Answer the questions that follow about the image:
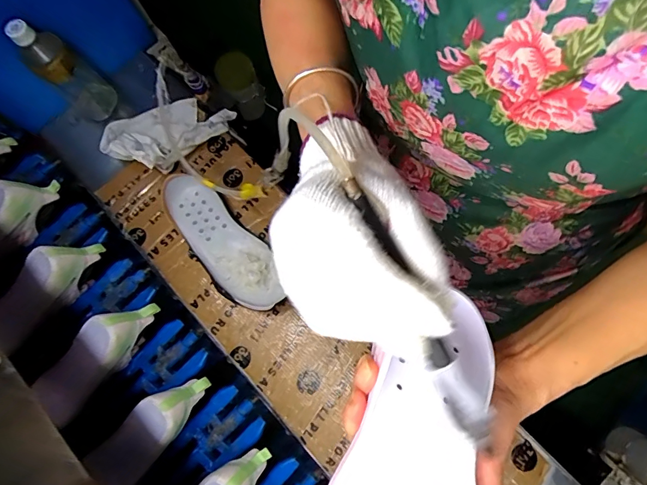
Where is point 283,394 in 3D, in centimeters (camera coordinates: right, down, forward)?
(-5.6, 21.6, 58.1)

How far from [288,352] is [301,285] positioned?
396 mm

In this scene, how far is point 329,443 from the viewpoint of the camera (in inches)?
21.72

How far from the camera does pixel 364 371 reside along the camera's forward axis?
0.24 metres

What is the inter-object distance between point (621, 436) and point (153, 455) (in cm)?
69.2

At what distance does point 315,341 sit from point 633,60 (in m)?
0.51

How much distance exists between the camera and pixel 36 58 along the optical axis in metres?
0.56

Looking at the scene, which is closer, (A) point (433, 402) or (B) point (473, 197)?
(A) point (433, 402)

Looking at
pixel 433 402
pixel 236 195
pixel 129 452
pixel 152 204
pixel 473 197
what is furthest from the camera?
pixel 152 204

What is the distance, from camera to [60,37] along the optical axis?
605 mm

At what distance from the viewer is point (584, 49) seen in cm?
15.9

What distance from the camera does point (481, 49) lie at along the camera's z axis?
0.18 meters

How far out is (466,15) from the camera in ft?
0.58

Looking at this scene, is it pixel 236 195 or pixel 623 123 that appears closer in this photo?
pixel 623 123

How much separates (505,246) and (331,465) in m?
0.38

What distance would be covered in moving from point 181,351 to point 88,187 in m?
0.33

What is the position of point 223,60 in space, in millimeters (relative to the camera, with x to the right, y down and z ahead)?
(-175, -321, 740)

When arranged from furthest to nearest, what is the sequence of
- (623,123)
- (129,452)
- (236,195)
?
1. (129,452)
2. (236,195)
3. (623,123)

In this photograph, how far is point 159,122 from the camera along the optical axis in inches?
27.31

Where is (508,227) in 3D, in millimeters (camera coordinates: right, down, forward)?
(172, -14, 366)

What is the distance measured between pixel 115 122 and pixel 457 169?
0.62 meters

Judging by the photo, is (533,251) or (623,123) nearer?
(623,123)

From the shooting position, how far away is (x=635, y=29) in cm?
14.6
